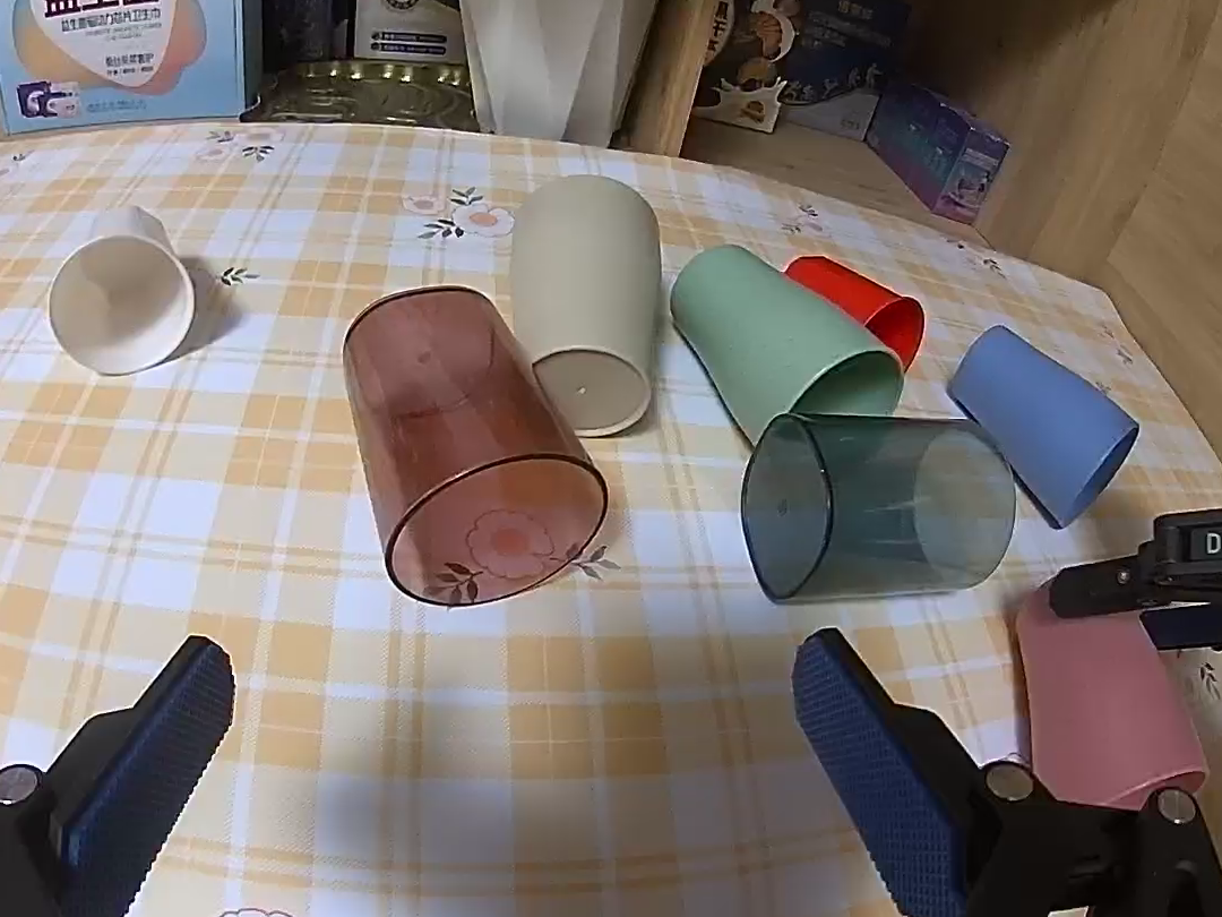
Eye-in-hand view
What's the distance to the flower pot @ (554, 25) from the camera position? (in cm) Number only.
44.0
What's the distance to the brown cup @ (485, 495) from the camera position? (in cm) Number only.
18.8
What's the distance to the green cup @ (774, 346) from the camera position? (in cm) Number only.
26.5
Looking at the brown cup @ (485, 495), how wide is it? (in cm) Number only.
6.1
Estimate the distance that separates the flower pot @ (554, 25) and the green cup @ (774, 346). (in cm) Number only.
32.4
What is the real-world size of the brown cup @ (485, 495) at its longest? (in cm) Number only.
10.7
